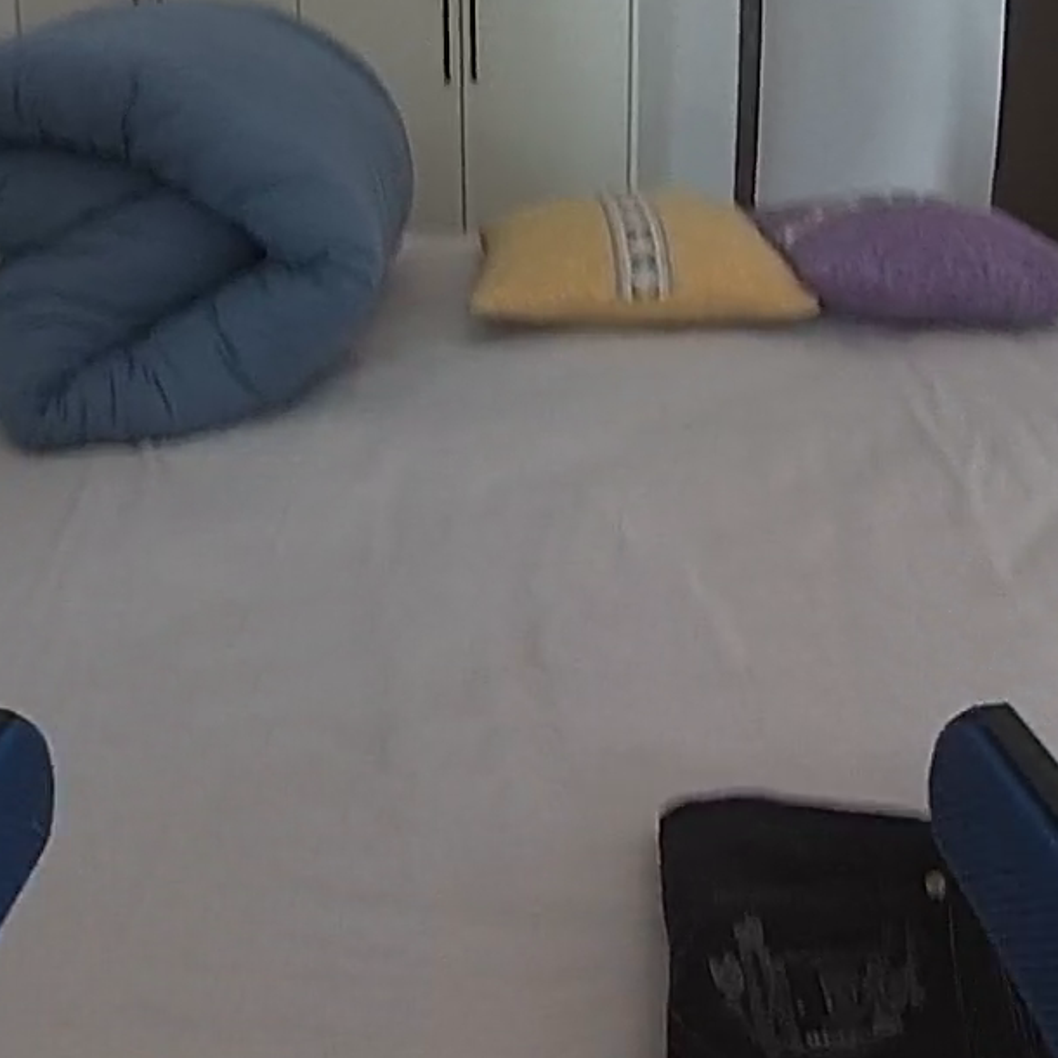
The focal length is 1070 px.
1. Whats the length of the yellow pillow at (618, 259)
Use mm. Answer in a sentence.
The longest side of the yellow pillow at (618, 259) is approximately 382 mm.
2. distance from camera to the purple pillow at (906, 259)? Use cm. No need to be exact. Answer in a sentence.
In this image, the depth of the purple pillow at (906, 259) is roughly 127 cm.
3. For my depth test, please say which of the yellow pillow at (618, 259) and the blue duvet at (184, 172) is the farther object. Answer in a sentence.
Between the yellow pillow at (618, 259) and the blue duvet at (184, 172), the one lying at greater depth is the yellow pillow.
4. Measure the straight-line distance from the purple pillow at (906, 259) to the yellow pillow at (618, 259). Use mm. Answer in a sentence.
The 3D distance between the purple pillow at (906, 259) and the yellow pillow at (618, 259) comes to 369 mm.
